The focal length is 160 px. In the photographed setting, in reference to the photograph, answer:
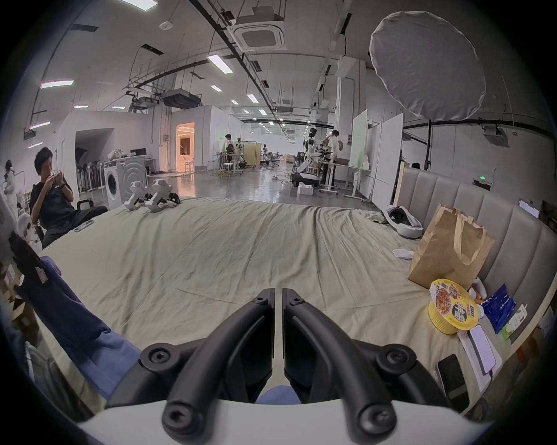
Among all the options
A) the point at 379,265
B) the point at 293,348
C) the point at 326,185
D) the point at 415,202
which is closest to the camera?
the point at 293,348

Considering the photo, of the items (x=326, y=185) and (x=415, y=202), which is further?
(x=326, y=185)

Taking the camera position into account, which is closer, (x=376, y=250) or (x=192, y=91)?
(x=376, y=250)

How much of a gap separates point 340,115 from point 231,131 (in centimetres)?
461.9

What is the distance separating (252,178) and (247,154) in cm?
217.7

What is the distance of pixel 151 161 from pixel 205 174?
2919mm

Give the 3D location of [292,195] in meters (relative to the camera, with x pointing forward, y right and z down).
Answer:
(3.424, 0.302, -0.567)

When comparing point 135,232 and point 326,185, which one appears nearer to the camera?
point 135,232

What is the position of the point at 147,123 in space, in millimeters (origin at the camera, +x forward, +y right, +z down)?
(4799, -5710, -4354)

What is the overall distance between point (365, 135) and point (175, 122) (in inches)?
296.93

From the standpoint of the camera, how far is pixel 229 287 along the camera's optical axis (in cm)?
35.9

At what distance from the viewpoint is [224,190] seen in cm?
370.1

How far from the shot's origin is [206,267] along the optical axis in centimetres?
41.2

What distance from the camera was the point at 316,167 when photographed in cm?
438.0

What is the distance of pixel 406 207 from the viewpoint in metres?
0.839

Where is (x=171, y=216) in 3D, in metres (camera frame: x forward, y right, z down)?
(0.713, -0.533, -0.032)

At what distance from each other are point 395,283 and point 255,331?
494mm

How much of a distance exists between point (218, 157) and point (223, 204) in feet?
20.967

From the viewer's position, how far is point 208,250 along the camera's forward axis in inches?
19.18

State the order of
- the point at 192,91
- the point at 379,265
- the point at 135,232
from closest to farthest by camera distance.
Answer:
the point at 379,265
the point at 135,232
the point at 192,91

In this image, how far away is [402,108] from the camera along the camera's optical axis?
447.0 cm

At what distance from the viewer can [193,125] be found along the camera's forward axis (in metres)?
5.816

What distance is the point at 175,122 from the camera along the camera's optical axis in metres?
5.634
